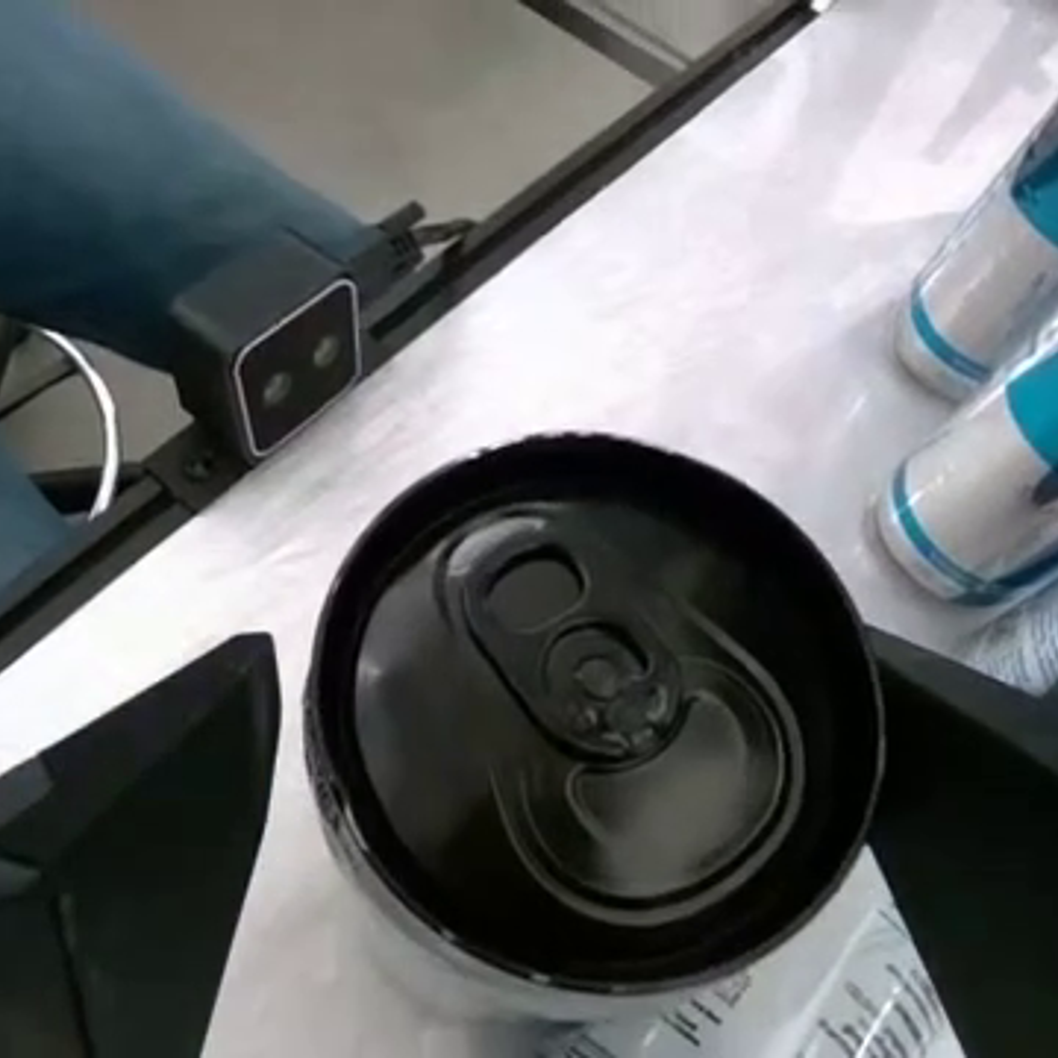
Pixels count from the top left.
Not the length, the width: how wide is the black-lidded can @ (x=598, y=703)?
5.5 centimetres or so.
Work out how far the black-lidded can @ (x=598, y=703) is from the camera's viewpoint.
I'd estimate 9.0 centimetres.
